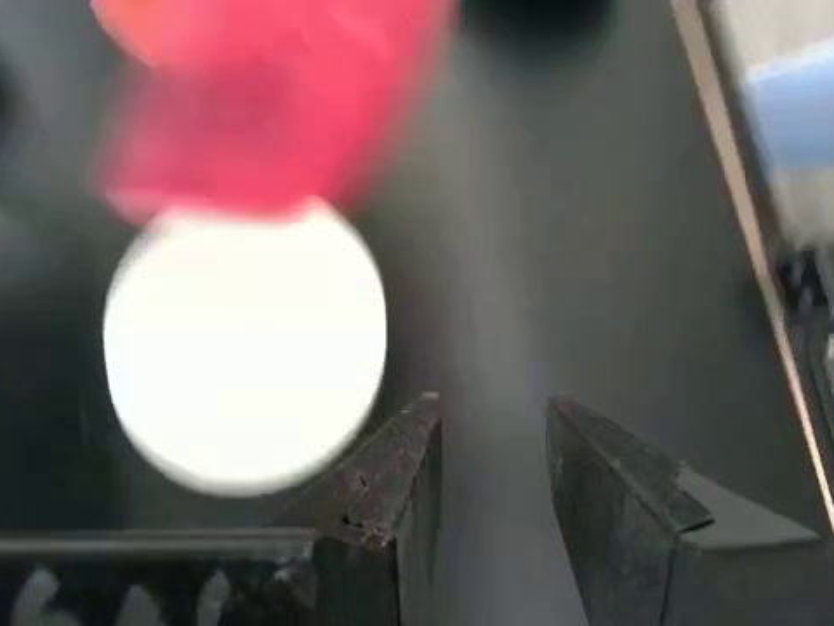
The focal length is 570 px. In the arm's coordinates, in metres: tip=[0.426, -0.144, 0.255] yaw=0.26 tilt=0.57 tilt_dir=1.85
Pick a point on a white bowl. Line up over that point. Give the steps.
White bowl: at (238, 348)
Going straight down, the gripper lands at: (467, 435)
Offset right in the image ≈ -0.126 m
Offset up in the image ≈ 0.047 m
Image right, in the arm's axes = (cos(yaw), sin(yaw)) = (cos(0.26), sin(0.26)) = (0.966, 0.257)
Image up, in the arm's axes = (-sin(yaw), cos(yaw)) = (-0.257, 0.966)
Move = offset right × image right + offset up × image up = -0.126 × (0.966, 0.257) + 0.047 × (-0.257, 0.966) = (-0.134, 0.013) m
Goal = tip + move = (0.426, -0.144) + (-0.134, 0.013) = (0.292, -0.131) m
Distance to move = √((-0.134)² + 0.013²) = 0.135 m
Already lined up (within 0.02 m)? 0.135 ≥ 0.02, so no
